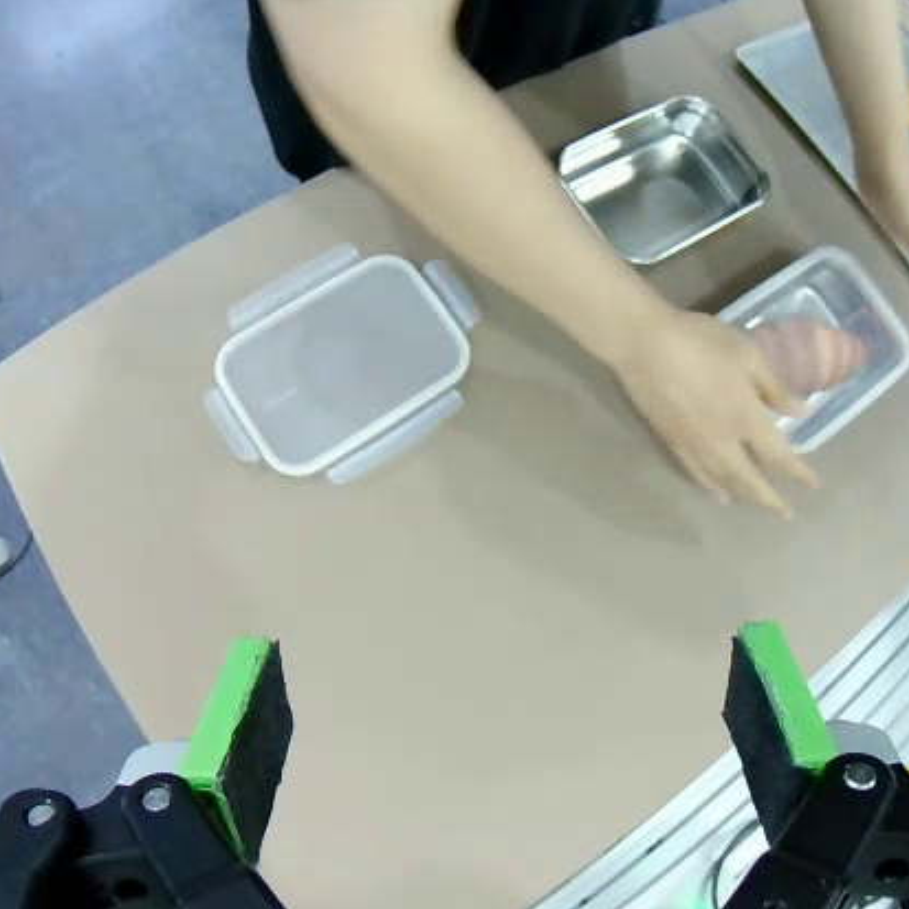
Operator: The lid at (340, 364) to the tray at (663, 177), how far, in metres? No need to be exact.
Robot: 0.35 metres
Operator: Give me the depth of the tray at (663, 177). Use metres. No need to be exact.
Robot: 0.72 metres
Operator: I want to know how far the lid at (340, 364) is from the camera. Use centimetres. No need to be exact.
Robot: 62 centimetres
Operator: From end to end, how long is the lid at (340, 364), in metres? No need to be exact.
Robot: 0.19 metres
